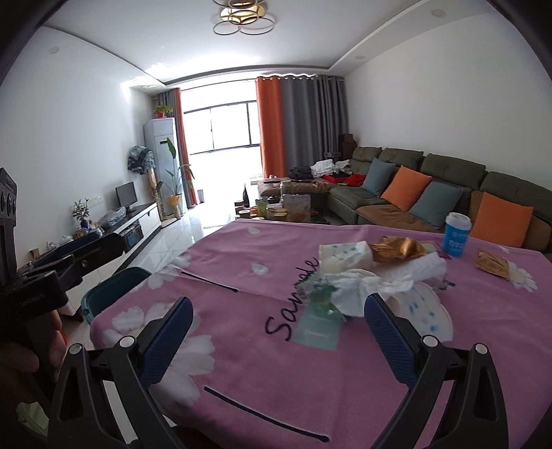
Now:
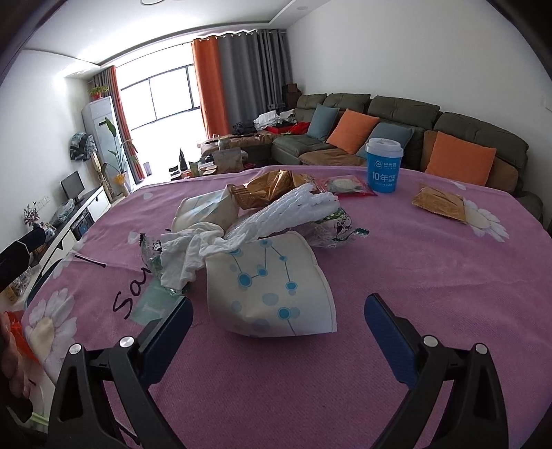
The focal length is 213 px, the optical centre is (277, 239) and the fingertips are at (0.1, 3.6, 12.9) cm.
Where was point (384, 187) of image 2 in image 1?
[455, 252]
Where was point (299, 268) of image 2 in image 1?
[432, 305]
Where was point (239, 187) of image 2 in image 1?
[383, 246]
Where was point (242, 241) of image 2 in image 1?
[410, 287]
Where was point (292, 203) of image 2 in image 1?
[431, 264]
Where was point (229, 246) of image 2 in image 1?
[404, 289]
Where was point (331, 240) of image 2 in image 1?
[437, 289]
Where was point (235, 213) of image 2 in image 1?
[371, 264]
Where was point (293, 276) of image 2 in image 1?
[431, 309]
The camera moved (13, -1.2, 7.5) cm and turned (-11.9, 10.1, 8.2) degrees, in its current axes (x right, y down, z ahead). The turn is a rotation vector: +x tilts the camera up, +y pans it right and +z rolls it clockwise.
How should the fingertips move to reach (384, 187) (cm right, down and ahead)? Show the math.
Same point in image 1: (455, 252)
Lens distortion: too large to triangulate
Depth: about 29.2 cm
Right of the camera: about 16.5 cm
Down from the camera: about -8.0 cm
From the fingertips = (right, down, depth) - fingertips = (16.5, -8.0, 29.2) - (0.1, 3.6, 12.9) = (16.4, -11.6, 16.3) cm
Between the fingers? no
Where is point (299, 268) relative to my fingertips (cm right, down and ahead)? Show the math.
Same point in image 1: (432, 305)
Lens distortion: too large to triangulate
Depth: about 14.7 cm
Right of the camera = (x - centre x) * depth / focal length = (299 - 277) * 14.7 / 213 = 1.5 cm
Down from the camera = (y - centre y) * depth / focal length = (268 - 239) * 14.7 / 213 = 2.0 cm
From the fingertips = (right, down, depth) - fingertips = (1.5, 2.0, 14.7) - (0.1, 3.6, 12.9) = (1.4, -1.6, 1.8) cm
Between the fingers? no
